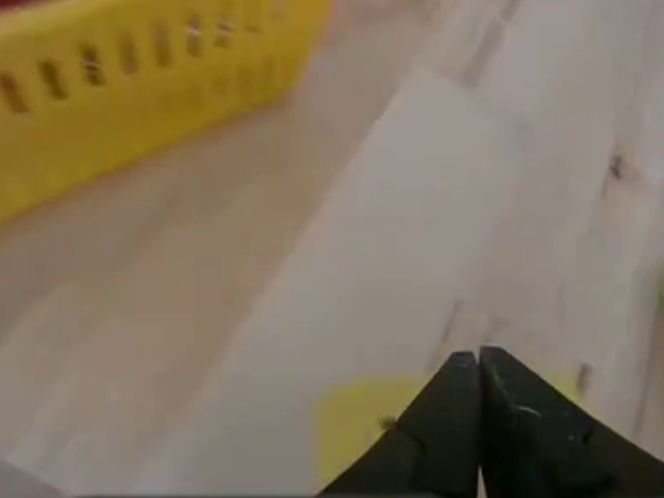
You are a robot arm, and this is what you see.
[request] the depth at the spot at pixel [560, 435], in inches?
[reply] 2.6 in.
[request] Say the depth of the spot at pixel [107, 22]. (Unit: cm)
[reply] 11.1 cm.
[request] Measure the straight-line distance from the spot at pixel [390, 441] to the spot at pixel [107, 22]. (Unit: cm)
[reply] 8.8 cm.
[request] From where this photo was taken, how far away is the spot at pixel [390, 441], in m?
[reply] 0.068 m.
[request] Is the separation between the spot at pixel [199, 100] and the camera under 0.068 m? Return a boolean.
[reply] False
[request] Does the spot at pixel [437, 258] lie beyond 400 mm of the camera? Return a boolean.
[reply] False
